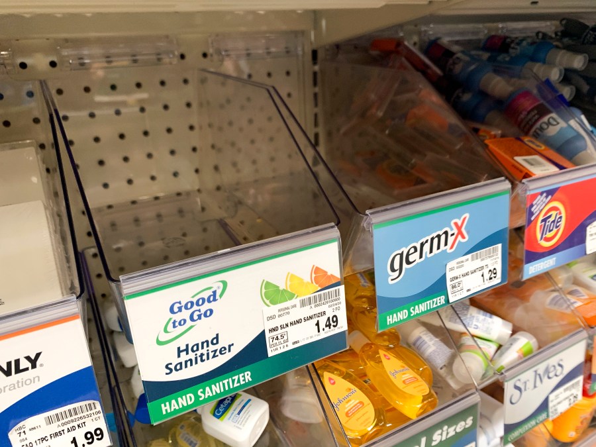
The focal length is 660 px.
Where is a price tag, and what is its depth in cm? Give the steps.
Position in the image: (304, 320)
Edge pixels: (265, 336), (345, 303)
Size in the image = sqrt((345 - 265)^2 + (336 - 303)^2) = 87 px
Actual size ≈ 4.9 cm
Depth = focal length * actual size / size in the image = 660 * 4.9 / 87 = 37.2 cm
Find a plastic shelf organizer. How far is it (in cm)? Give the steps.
Position in the image: (202, 224)
Edge pixels: (136, 67), (268, 377)
Size in the image = sqrt((268 - 136)^2 + (377 - 67)^2) = 337 px
Actual size ≈ 25.1 cm
Depth = focal length * actual size / size in the image = 660 * 25.1 / 337 = 49.2 cm
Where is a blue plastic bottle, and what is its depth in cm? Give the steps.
Position in the image: (535, 50)
Edge pixels: (485, 41), (587, 62)
Size in the image = sqrt((587 - 485)^2 + (62 - 41)^2) = 104 px
Actual size ≈ 8.8 cm
Depth = focal length * actual size / size in the image = 660 * 8.8 / 104 = 55.8 cm
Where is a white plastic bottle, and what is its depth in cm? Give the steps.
Position in the image: (472, 322)
Edge pixels: (420, 316), (512, 331)
Size in the image = sqrt((512 - 420)^2 + (331 - 316)^2) = 93 px
Actual size ≈ 7.1 cm
Depth = focal length * actual size / size in the image = 660 * 7.1 / 93 = 50.4 cm
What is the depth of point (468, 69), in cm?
54.5
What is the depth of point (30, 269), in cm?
34.2
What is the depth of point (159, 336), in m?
0.343
